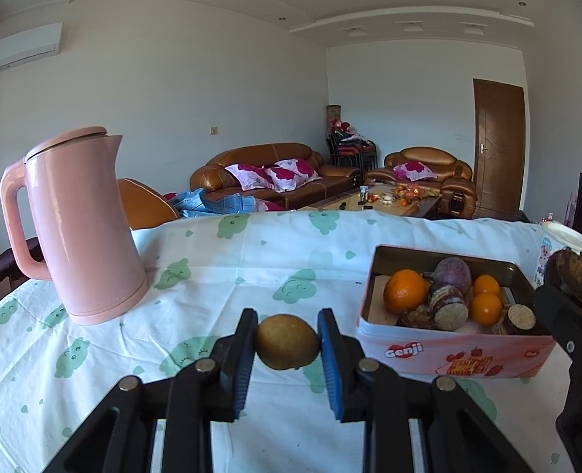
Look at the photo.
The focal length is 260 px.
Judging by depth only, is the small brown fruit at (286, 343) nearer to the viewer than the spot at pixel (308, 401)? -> yes
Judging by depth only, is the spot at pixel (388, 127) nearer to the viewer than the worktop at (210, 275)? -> no
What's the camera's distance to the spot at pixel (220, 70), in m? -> 2.536 meters
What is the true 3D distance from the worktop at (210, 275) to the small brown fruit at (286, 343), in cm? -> 26.4 centimeters
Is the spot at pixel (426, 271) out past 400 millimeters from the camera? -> no
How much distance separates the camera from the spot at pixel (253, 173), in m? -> 2.409 meters
